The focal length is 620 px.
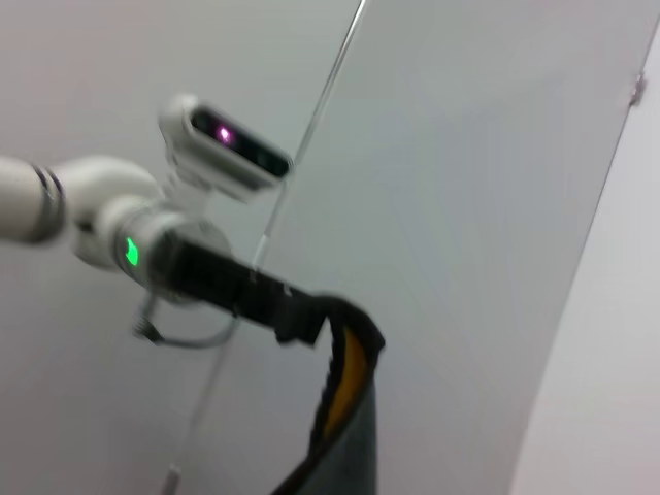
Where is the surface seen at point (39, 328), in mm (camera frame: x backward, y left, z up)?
(-586, 277, -74)

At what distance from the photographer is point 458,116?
71.4cm

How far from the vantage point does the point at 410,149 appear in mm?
703

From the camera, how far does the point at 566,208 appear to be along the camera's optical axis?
0.745m

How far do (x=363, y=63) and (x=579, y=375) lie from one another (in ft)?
1.377

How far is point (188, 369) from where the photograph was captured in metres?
0.642

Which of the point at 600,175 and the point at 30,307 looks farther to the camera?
the point at 600,175

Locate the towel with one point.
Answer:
[347,413]

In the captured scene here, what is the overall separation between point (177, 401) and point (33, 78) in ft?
1.136

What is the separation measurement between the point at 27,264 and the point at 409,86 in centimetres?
43.6

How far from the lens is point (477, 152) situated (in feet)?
2.357

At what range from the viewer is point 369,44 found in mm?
700

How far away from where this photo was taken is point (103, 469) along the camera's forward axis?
603mm

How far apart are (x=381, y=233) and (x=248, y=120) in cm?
19.0

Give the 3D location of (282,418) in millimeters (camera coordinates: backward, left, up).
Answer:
(-680, 60, -184)

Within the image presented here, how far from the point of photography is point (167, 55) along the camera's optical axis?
2.124 feet
